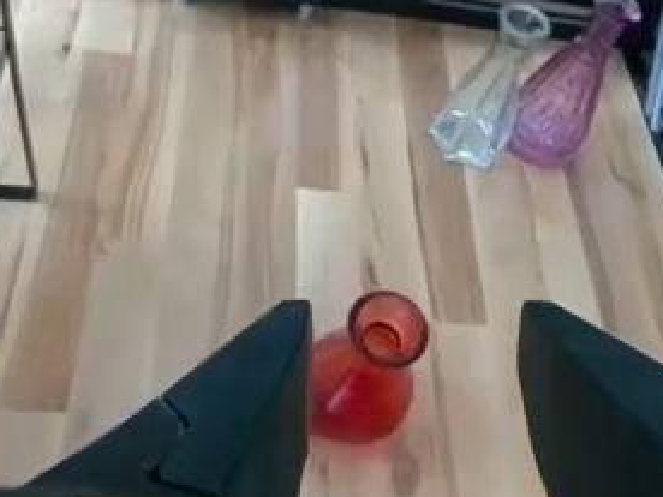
Which is closer to the camera if you compare pixel (190, 459) and pixel (15, 346)? Reply in plain English.
The closer one is pixel (190, 459).

Identify whichever of pixel (323, 294) and pixel (10, 416) lies farther from the camera. Reply in plain English.
The farther one is pixel (323, 294).

How far is pixel (46, 375) from where the picture was taken? Reply in plain English.
I'd estimate 18.2 inches.

Estimate the distance from the camera to pixel (551, 366). Reply in plain English.
About 3.6 inches from the camera.

I'd like to know the distance between pixel (46, 375) and pixel (551, 366). Reply in plain English.
Somewhere around 16.6 inches.

Give me the range from the camera to pixel (46, 210). Reply in plain English.
It's about 20.5 inches away.

